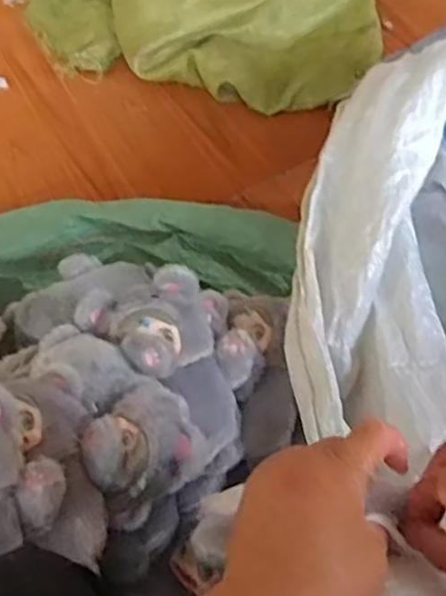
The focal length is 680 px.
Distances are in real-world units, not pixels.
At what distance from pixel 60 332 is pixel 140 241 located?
26.8 cm

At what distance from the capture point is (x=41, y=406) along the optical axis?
0.604 meters

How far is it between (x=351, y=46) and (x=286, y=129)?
18.5 centimetres

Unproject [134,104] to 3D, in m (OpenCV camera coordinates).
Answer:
(-0.147, -0.321, 1.094)

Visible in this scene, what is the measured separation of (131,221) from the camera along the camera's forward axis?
89.0 cm

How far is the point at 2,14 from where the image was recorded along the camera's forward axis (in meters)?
1.224

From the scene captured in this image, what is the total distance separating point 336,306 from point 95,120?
22.69 inches

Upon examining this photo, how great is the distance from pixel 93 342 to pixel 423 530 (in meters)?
0.354

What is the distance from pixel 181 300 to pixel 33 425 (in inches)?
7.19

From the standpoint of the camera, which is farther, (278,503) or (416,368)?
(416,368)

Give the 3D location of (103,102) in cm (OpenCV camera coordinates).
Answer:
(-20.0, -32.6, 110.0)

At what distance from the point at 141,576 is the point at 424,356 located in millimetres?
349

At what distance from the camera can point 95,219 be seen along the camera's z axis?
35.31 inches

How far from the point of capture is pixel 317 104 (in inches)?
42.07

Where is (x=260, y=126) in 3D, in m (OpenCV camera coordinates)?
(0.059, -0.271, 1.050)

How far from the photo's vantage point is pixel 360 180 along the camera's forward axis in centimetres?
75.0

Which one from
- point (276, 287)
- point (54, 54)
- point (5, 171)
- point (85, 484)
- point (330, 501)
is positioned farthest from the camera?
point (54, 54)

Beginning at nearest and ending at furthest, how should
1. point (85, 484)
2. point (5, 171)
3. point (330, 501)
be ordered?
point (330, 501) < point (85, 484) < point (5, 171)

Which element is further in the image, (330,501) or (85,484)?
(85,484)

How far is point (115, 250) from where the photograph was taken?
0.926m

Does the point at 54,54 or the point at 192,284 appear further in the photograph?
the point at 54,54

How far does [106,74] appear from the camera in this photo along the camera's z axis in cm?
112.2

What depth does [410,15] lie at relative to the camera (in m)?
1.203
